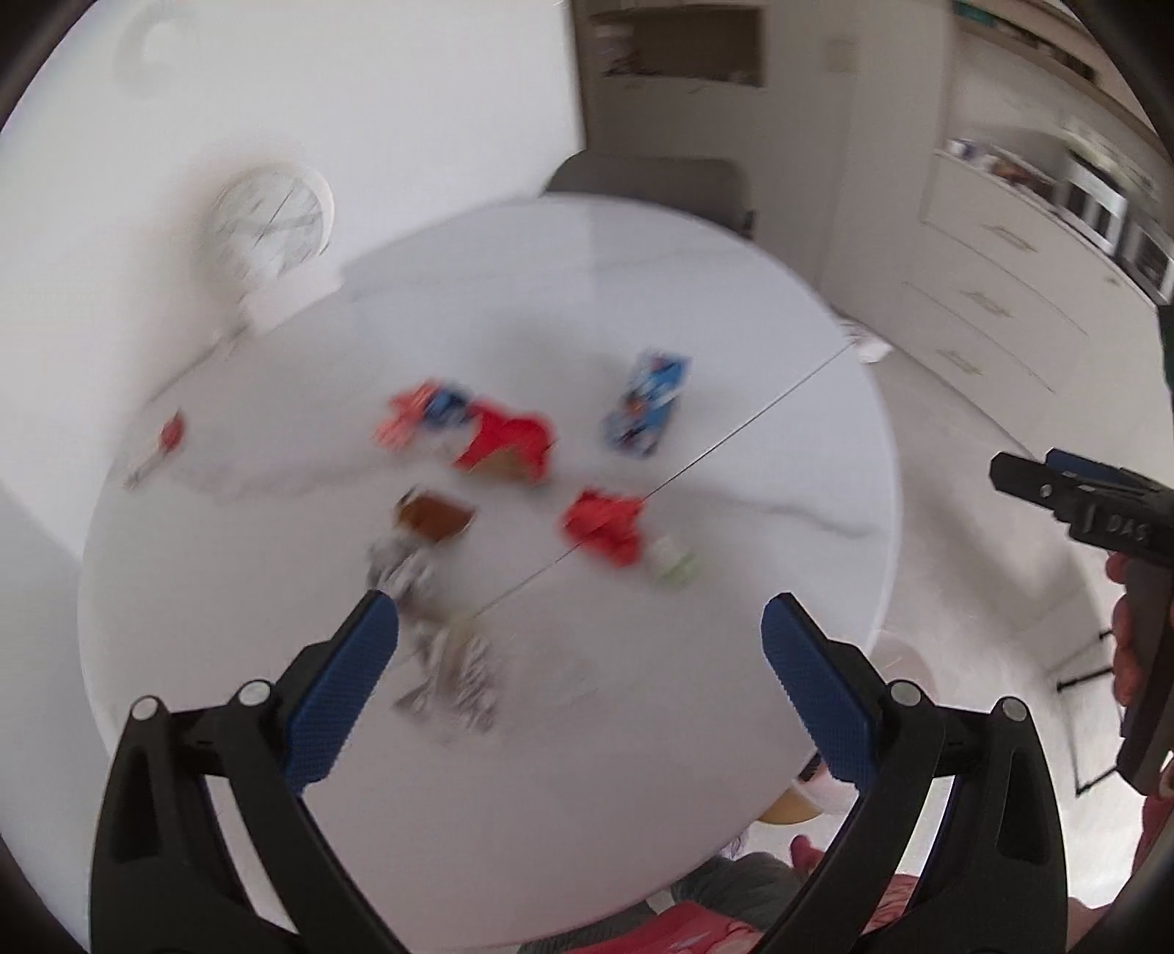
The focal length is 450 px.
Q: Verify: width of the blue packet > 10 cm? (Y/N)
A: N
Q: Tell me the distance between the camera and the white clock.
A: The estimated depth of the white clock from the camera is 56.1 cm.
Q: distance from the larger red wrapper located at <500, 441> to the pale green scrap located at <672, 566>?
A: In the real scene, the larger red wrapper located at <500, 441> and the pale green scrap are separated by 18.0 cm, point to point.
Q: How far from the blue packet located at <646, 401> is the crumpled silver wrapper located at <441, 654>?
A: As the crow flies, the crumpled silver wrapper located at <441, 654> to the blue packet is 27.3 cm.
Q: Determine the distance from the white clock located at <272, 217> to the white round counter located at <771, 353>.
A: The white clock and the white round counter sit about 83.0 cm from each other.
